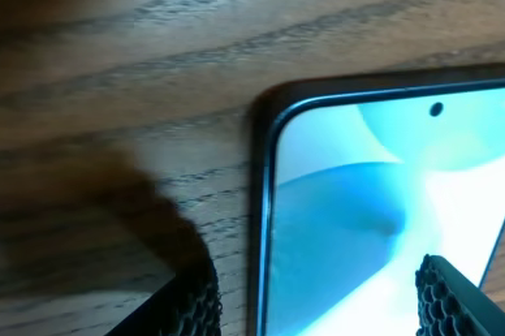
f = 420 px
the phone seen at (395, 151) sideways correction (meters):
right: 0.021
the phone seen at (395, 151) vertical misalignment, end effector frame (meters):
up: 0.029
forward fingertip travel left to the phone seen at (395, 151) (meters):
0.007
